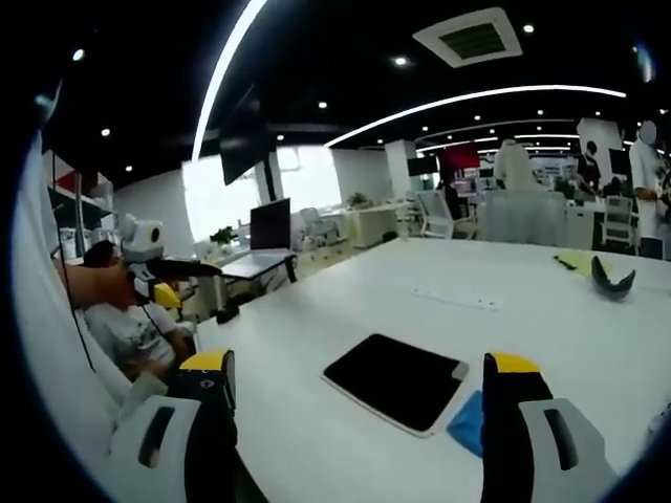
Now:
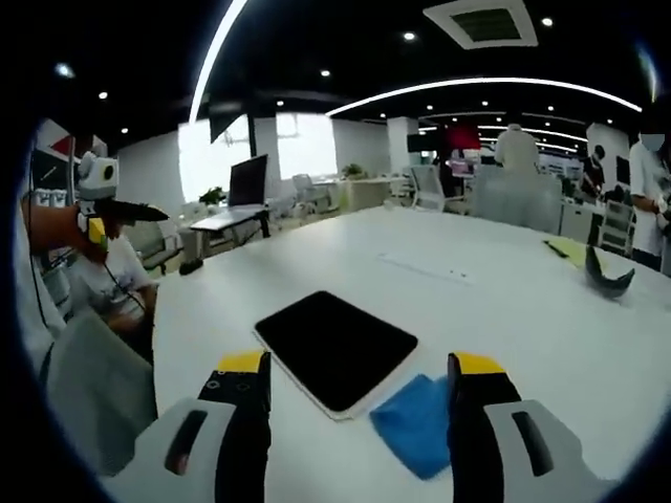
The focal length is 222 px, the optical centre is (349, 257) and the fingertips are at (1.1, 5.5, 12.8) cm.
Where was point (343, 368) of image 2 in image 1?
[415, 397]
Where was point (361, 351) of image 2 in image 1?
[426, 381]
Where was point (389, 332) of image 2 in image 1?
[444, 362]
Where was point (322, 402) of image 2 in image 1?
[407, 426]
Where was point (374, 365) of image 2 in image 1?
[440, 390]
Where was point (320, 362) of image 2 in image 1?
[394, 395]
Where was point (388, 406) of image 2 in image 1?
[459, 418]
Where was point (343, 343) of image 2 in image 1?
[409, 377]
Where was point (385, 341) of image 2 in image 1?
[442, 370]
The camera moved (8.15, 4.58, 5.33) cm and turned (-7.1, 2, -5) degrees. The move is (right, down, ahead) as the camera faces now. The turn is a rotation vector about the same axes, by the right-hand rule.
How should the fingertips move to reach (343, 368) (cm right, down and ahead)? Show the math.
Match in image 1: (415, 397)
Lens distortion: too large to triangulate
Depth by eye: about 25.5 cm
Right of the camera: about -0.8 cm
Down from the camera: about 14.0 cm
Offset = (right, down, depth) - fingertips = (-0.8, 14.0, 25.5) - (1.1, 5.5, 12.8) = (-1.9, 8.5, 12.7) cm
Between the fingers? no
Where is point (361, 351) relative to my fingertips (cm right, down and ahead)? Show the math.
Match in image 1: (426, 381)
Lens distortion: too large to triangulate
Depth by eye: about 28.1 cm
Right of the camera: about 1.6 cm
Down from the camera: about 12.8 cm
Offset = (right, down, depth) - fingertips = (1.6, 12.8, 28.1) - (1.1, 5.5, 12.8) = (0.5, 7.3, 15.3) cm
Between the fingers? no
